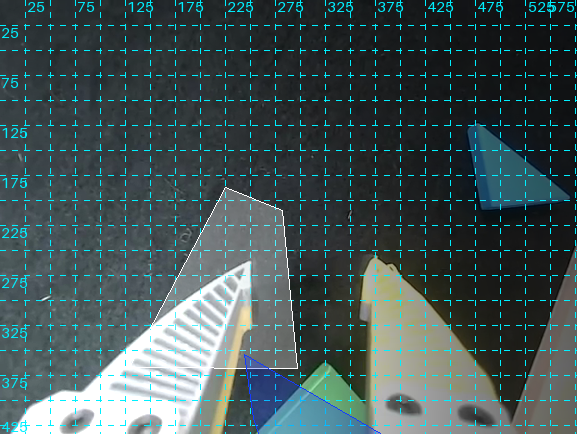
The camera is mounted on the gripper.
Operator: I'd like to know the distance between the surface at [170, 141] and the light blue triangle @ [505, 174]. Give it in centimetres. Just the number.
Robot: 13.1
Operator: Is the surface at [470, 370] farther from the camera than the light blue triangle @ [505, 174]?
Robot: no
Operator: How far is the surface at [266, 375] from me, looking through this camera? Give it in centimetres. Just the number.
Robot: 15.2
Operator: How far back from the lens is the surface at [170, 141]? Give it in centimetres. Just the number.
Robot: 16.0
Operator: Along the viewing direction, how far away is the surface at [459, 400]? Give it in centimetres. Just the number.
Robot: 7.5
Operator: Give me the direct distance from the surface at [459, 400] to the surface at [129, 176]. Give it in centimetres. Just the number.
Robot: 13.0
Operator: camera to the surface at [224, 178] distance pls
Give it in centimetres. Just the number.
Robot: 15.9
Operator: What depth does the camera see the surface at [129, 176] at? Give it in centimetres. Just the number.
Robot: 15.7
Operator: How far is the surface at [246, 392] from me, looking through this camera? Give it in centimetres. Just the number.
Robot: 15.0
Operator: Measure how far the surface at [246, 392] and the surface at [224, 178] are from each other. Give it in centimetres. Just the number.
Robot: 8.0
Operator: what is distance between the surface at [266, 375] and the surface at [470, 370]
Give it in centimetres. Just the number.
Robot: 8.4
